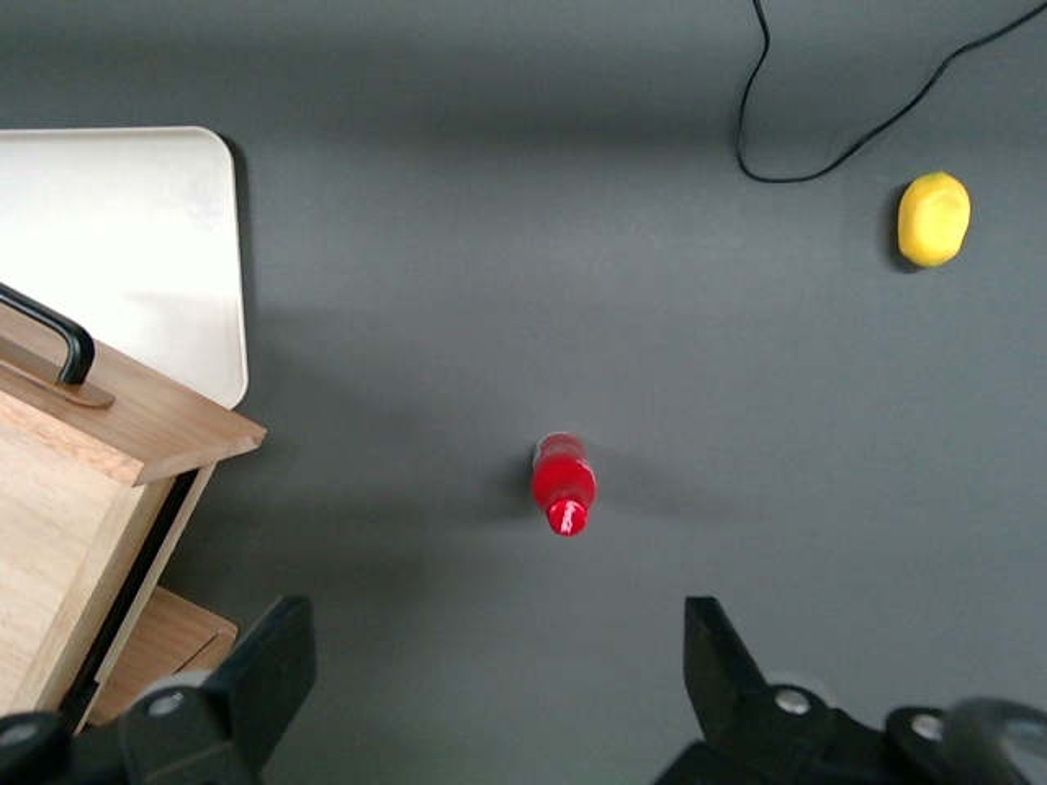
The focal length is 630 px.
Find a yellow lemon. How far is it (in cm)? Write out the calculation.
Pixel: (936, 203)
Opposite edges: (934, 174), (934, 265)
Size in the image = 265 - 174 = 91 px
Physical size ≈ 8.1 cm
Distance from the camera = focal length × physical size / size in the image = 630 × 8.1 / 91 = 56.1 cm
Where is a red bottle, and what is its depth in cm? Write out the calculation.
Pixel: (561, 481)
Opposite edges: (532, 484), (596, 484)
Size in the image = 596 - 532 = 64 px
Physical size ≈ 5.0 cm
Distance from the camera = focal length × physical size / size in the image = 630 × 5.0 / 64 = 49.2 cm
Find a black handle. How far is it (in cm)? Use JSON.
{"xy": [77, 342], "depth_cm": 34.6}
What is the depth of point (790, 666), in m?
0.647
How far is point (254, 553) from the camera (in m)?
0.634
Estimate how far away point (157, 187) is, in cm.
59.0
